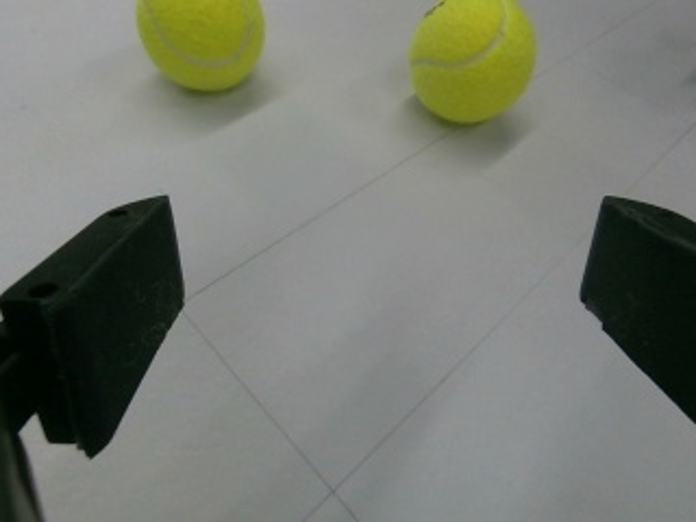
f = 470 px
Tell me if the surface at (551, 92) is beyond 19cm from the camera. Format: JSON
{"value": true}

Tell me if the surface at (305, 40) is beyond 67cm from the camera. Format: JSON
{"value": false}

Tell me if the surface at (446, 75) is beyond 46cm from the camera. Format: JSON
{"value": false}

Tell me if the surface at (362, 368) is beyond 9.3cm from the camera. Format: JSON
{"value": true}

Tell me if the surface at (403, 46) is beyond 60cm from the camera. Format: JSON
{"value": false}

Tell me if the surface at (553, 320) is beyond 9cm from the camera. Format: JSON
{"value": true}

